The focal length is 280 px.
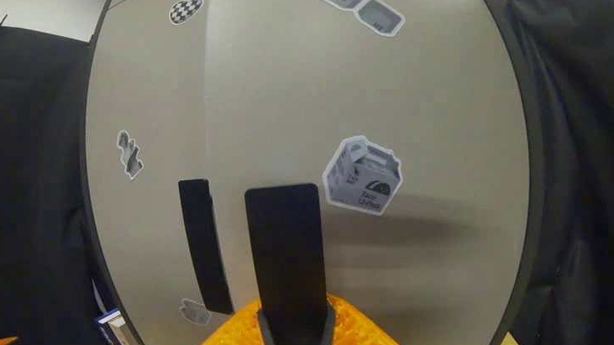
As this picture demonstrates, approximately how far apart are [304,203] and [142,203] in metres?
0.135

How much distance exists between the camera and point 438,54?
0.128m

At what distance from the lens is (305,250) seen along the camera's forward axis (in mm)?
109

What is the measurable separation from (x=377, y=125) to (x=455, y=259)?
0.336 feet

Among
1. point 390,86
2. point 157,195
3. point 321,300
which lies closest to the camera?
point 321,300

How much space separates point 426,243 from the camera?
0.138 m

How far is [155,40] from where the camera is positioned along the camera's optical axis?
0.160m

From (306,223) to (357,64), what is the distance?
9.8 centimetres

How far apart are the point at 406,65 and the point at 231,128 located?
107 mm

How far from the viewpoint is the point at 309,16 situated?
0.440ft

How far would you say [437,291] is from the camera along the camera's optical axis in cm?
13.9

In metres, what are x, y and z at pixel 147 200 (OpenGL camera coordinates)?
(-0.116, -0.022, -0.170)

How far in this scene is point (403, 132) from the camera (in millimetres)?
135

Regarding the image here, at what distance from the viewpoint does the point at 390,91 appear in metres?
0.134

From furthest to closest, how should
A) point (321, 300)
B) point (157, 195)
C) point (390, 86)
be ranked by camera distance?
point (157, 195)
point (390, 86)
point (321, 300)

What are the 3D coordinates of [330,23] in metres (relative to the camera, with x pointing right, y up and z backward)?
(0.014, 0.098, -0.134)

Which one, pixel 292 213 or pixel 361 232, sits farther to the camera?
pixel 361 232

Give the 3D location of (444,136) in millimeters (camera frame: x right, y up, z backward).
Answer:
(76, 23, -133)

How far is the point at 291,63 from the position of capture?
138 millimetres

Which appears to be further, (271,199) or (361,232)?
(361,232)

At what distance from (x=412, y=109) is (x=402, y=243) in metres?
0.084

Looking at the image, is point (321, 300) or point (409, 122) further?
point (409, 122)

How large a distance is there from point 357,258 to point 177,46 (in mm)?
198
